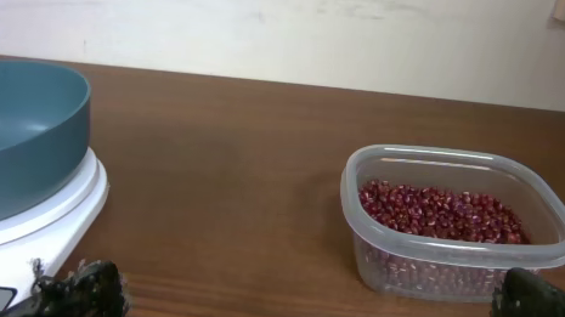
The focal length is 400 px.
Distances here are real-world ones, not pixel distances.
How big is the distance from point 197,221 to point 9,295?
5.37 inches

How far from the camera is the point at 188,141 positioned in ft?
1.514

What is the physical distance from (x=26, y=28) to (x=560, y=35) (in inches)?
31.45

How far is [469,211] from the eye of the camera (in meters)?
0.311

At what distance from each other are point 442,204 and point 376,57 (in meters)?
0.328

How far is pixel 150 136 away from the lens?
1.522ft

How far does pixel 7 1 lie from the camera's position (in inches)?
23.37

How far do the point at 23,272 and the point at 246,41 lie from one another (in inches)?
16.55

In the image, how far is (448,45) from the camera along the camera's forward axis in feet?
1.847

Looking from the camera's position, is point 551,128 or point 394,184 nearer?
point 394,184

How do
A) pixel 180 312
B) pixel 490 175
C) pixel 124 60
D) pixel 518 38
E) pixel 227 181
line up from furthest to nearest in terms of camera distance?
1. pixel 124 60
2. pixel 518 38
3. pixel 227 181
4. pixel 490 175
5. pixel 180 312

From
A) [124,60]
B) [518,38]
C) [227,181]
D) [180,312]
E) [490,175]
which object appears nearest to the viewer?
[180,312]

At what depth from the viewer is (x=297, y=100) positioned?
0.571 meters

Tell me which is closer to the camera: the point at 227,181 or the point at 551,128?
the point at 227,181

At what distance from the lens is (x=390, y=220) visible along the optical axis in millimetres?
306

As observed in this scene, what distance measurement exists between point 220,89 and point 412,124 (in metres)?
0.281

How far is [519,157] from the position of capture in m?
0.472

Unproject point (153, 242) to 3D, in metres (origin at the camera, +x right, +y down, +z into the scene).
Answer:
(-0.103, 0.067, 0.331)

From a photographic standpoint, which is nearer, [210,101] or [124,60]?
[210,101]

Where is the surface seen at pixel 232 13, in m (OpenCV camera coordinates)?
(-0.071, -0.210, 0.571)

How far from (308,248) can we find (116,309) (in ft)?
0.808

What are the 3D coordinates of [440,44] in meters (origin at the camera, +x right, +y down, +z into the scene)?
(0.236, -0.170, 0.563)

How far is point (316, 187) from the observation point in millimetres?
401
